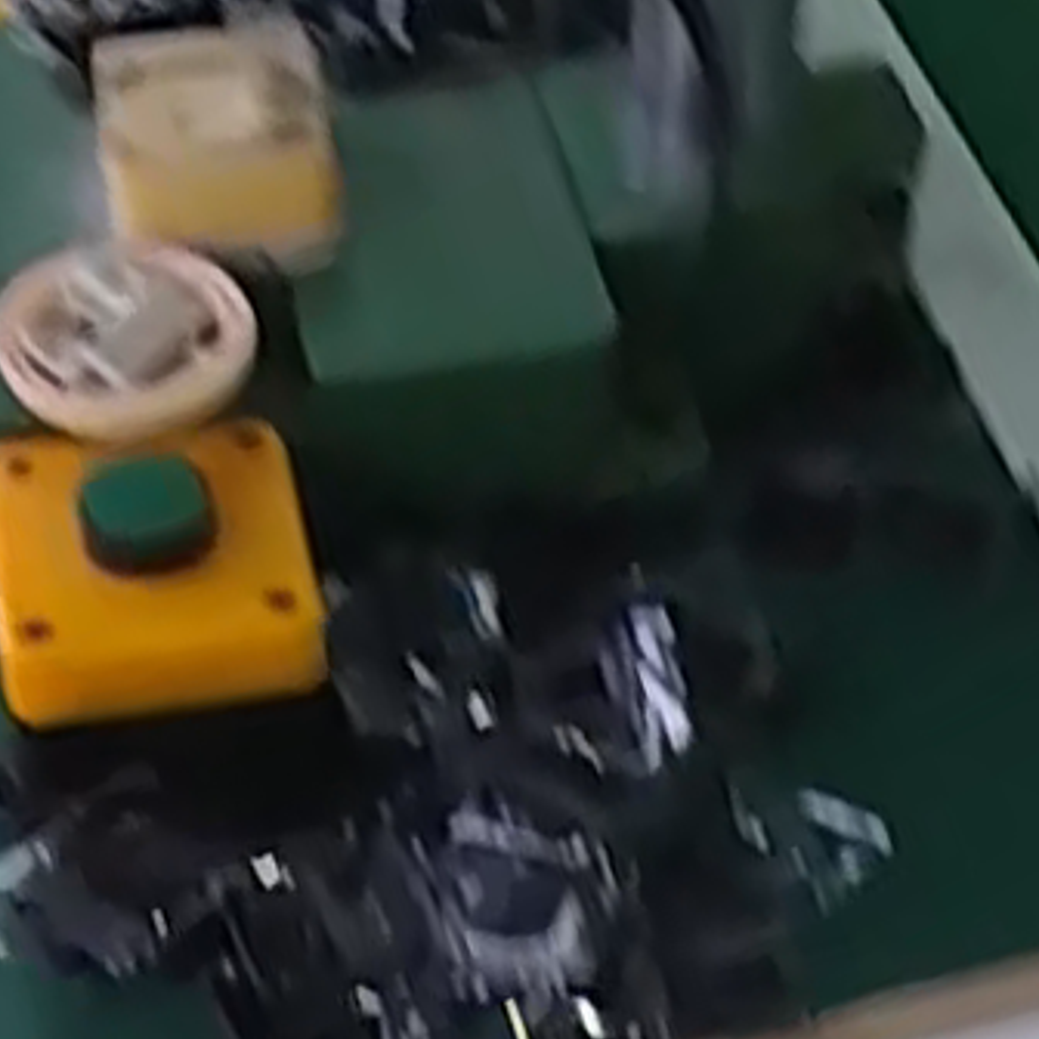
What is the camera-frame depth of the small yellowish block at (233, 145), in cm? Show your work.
Opposite edges: (280, 17), (282, 272)
Real size across the line of sight ≈ 6.3 cm
Size in pixels = √((282 - 280)² + (272 - 17)²) = 255 px
Focal length ≈ 1980 px
Distance from the camera = focal length · real size / size in pixels = 1980 · 6.3 / 255 = 48.9 cm
